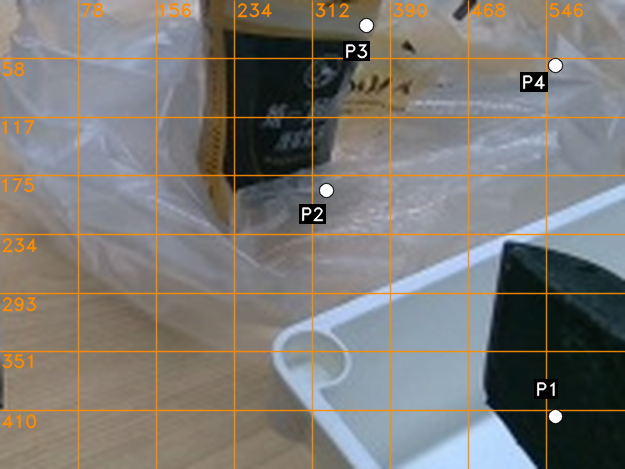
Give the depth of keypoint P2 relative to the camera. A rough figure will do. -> Its depth is about 21 centimetres.
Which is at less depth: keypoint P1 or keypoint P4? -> That's keypoint P1.
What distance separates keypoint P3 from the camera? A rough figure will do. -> It's about 24 centimetres away.
